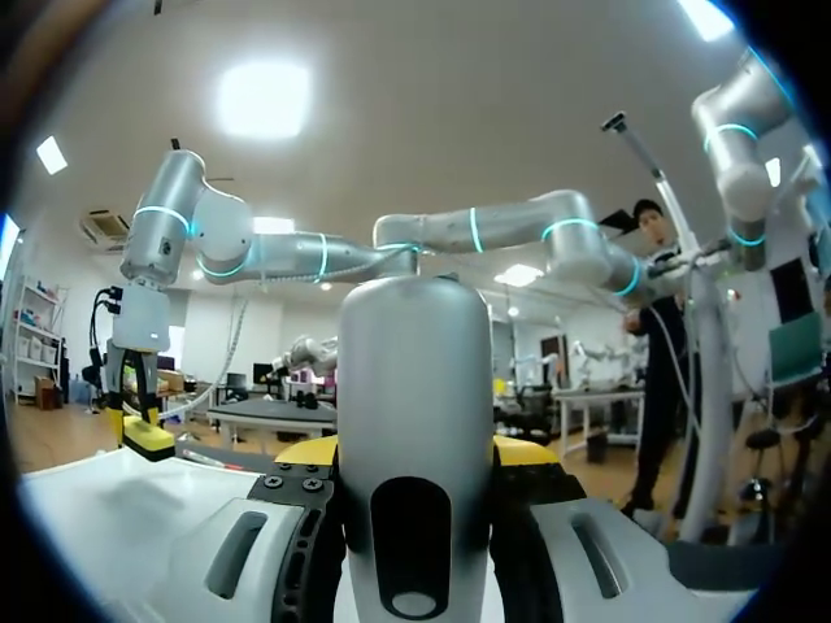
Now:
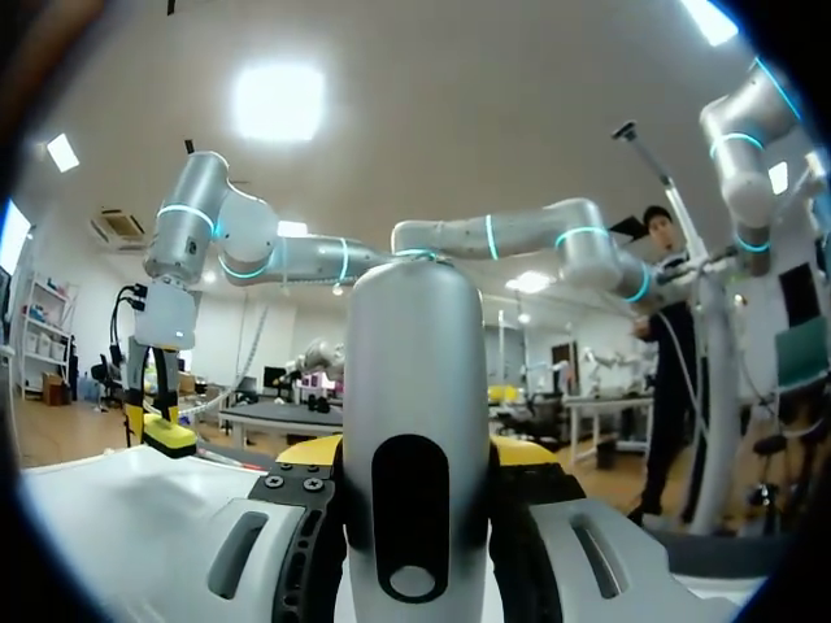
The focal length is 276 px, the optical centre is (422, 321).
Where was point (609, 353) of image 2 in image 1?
[599, 346]
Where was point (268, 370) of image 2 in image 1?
[256, 366]
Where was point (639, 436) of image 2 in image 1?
[630, 429]
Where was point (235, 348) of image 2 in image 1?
[224, 345]
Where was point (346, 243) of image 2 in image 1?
[325, 238]
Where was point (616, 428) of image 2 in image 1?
[606, 421]
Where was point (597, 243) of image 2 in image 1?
[586, 236]
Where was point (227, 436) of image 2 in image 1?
[218, 434]
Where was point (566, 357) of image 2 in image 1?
[556, 350]
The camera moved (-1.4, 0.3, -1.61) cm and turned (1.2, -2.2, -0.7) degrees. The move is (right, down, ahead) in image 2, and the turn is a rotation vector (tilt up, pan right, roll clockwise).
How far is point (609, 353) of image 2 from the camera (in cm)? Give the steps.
In image 1: (599, 346)
Lens distortion: too large to triangulate
Estimated depth ≈ 322.1 cm
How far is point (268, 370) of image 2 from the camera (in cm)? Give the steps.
In image 1: (256, 366)
Lens distortion: too large to triangulate
Estimated depth ≈ 392.1 cm
